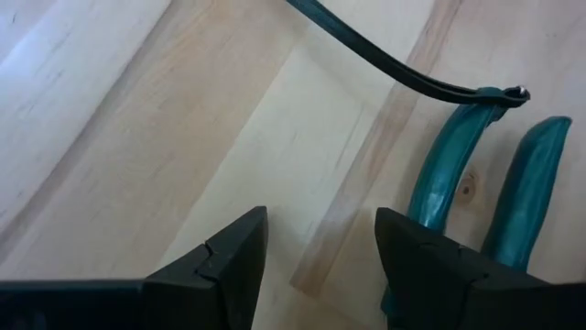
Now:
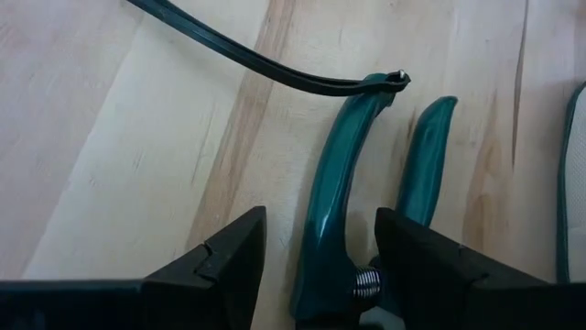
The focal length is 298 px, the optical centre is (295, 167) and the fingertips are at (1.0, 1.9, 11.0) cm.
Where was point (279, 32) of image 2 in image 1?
[434, 44]
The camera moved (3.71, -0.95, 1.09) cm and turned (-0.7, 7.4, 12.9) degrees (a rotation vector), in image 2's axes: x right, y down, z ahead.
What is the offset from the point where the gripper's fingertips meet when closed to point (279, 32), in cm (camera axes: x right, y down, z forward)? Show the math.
In image 1: (434, 44)
Lens distortion: small
Without the rotation = (434, 44) rotated by (0.7, -7.4, -12.9) degrees = (361, 22)
Shift in x = 361 - 279 = 82 px
Pixels from centre = 361 - 295 = 66 px
Depth = (focal length * move right - pixels from centre * move ahead) / shift = (298 * 3.71 - 66 * 1.09) / 82 = (1105.58 - 71.94) / 82 = 1033.64 / 82 = 12.6 cm
Right of the camera = (x - centre x) * depth / focal length = (279 - 295) * 12.6 / 298 = -0.7 cm
Down from the camera = (y - centre y) * depth / focal length = (32 - 167) * 12.6 / 298 = -5.7 cm
Offset = (right, down, depth) - fingertips = (-0.7, -5.7, 12.6) - (1.0, 1.9, 11.0) = (-1.7, -7.6, 1.6) cm
Between the fingers? no
